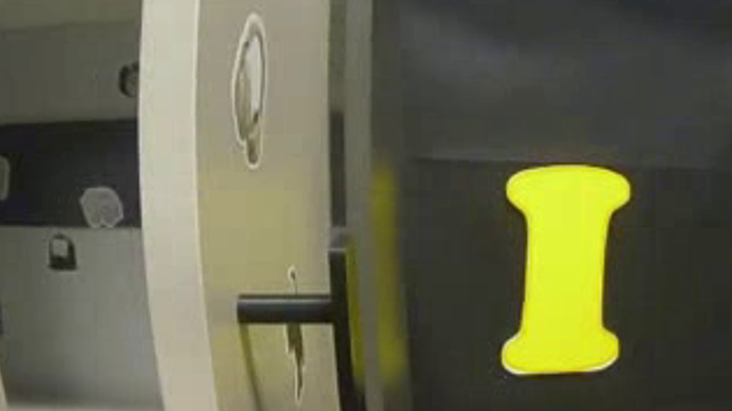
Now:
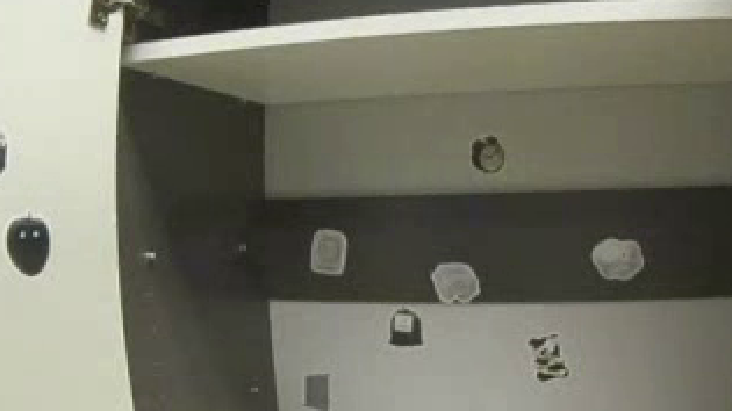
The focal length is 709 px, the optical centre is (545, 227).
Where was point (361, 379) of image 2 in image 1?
[28, 304]
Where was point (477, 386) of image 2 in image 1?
[123, 311]
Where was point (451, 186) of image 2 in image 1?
[95, 113]
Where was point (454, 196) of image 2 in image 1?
[96, 122]
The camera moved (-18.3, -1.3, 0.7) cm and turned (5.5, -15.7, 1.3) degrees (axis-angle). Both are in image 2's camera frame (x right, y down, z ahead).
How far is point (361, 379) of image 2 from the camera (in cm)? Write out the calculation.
Same point in image 1: (28, 304)
Lens distortion: too large to triangulate
Depth: about 69.1 cm
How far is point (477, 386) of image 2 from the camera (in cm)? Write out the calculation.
Same point in image 1: (123, 311)
Lens distortion: too large to triangulate
Depth: about 68.7 cm
